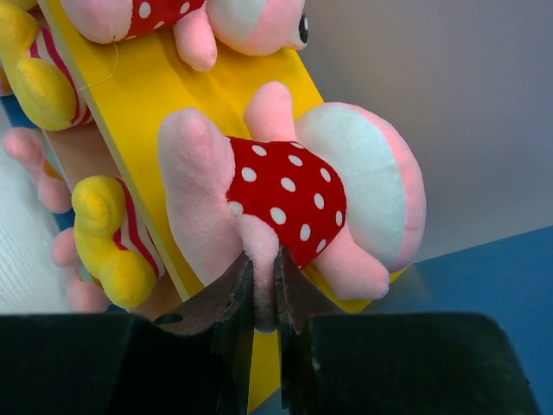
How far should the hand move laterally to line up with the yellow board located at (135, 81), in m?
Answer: 0.086 to the left
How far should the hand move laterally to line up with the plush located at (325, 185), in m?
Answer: 0.030 to the right
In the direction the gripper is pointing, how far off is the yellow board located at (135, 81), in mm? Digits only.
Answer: 121
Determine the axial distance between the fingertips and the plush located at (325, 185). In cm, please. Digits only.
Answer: 4.6
